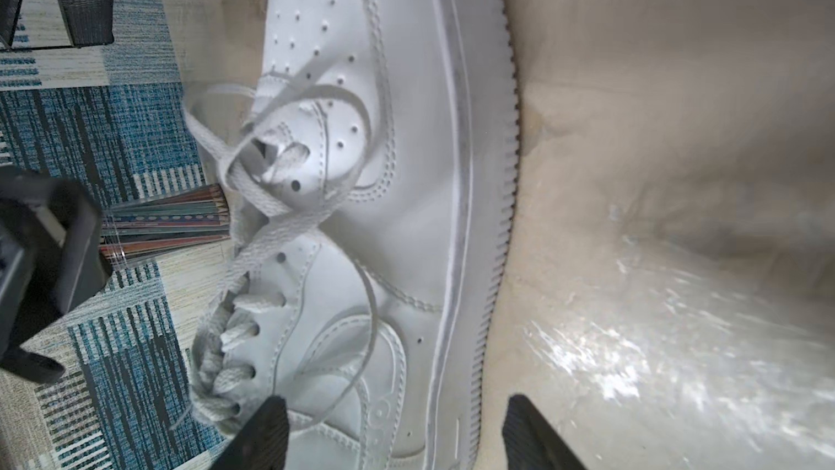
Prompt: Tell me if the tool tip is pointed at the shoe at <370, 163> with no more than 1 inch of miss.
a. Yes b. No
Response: b.

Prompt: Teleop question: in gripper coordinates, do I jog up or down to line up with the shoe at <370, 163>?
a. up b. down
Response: a.

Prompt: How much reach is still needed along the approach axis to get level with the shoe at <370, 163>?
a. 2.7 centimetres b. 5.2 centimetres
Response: b.

